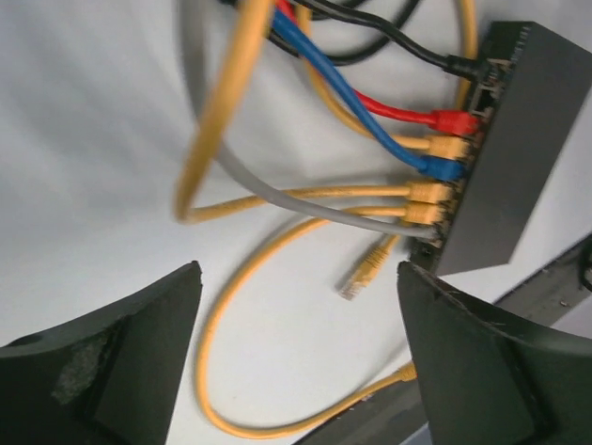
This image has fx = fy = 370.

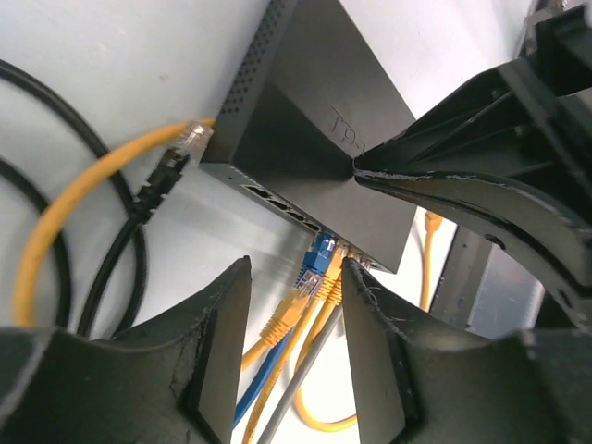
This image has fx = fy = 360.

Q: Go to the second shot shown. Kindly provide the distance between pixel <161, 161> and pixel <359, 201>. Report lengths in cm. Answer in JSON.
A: {"value_cm": 10.7}
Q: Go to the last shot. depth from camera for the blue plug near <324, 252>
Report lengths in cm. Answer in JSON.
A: {"value_cm": 19.7}
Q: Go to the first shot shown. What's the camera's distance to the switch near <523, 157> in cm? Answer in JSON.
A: {"value_cm": 23.9}
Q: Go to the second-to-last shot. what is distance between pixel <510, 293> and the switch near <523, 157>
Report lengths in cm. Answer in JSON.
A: {"value_cm": 19.5}
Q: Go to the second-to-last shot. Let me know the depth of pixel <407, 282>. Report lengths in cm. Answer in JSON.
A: {"value_cm": 13.3}
